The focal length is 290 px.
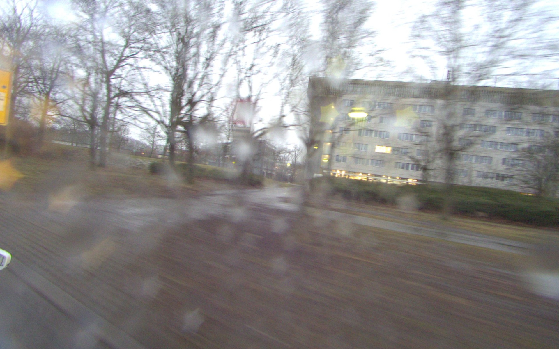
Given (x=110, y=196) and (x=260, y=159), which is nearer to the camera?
(x=260, y=159)

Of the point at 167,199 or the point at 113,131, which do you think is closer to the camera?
the point at 167,199

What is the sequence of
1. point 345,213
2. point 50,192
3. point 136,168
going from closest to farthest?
point 50,192
point 345,213
point 136,168

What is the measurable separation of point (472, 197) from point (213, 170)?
20.6 metres

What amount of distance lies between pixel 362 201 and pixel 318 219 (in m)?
12.4

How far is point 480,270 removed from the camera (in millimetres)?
5597

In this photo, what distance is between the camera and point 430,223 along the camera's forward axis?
13026mm

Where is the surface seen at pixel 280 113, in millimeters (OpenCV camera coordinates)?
(3, -1439, 6216)

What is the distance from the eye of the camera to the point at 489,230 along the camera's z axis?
1287cm

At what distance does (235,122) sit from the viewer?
20.7 ft

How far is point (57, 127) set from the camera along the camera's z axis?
1755 cm

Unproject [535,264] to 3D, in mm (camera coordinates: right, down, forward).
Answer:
(5816, 1817, 6568)

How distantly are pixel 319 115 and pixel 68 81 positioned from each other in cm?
1852

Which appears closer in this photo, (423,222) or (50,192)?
(50,192)

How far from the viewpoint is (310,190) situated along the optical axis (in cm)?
611

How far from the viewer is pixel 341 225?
892 cm

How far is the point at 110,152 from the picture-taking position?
31.8m

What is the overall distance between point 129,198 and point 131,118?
2038 cm

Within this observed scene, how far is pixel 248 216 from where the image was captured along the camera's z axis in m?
8.56

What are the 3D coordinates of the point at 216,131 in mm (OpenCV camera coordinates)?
(-1407, -1077, 6259)

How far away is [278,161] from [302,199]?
0.99 m

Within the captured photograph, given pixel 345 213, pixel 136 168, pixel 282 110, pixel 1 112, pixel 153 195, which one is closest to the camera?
pixel 282 110

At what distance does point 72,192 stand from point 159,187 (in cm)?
448
